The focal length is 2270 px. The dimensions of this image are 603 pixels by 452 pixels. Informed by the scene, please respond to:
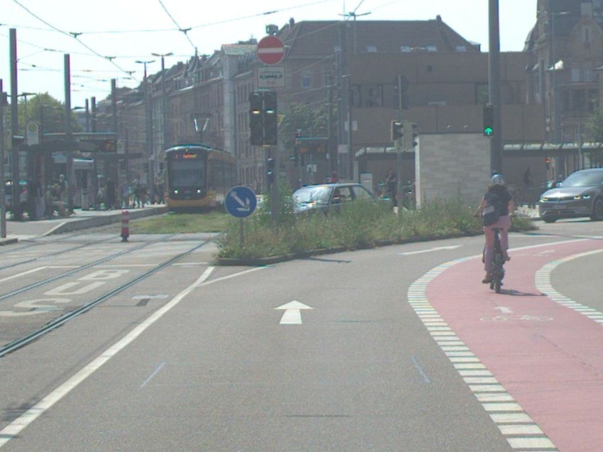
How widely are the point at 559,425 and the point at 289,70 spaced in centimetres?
3222

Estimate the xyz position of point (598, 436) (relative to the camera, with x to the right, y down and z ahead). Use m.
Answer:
(1.78, 1.25, 13.52)

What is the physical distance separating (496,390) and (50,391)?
3.30m

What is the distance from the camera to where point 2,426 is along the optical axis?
14520 mm

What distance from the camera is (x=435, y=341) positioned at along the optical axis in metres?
21.9

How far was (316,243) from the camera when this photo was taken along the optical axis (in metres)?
44.2

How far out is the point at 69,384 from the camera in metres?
17.6

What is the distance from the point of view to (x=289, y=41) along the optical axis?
45.7 metres

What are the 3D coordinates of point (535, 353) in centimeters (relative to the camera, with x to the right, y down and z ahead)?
(209, 114, 2021)

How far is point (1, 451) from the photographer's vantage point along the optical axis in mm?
13187

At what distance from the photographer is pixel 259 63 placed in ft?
150

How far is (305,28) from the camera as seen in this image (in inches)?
1795

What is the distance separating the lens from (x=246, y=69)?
45810 mm

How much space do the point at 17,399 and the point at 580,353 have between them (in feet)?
19.3

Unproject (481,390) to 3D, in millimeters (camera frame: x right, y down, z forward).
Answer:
(1326, 1206, 16675)

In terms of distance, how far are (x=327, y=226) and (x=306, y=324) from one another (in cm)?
2049

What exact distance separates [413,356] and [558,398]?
14.0ft
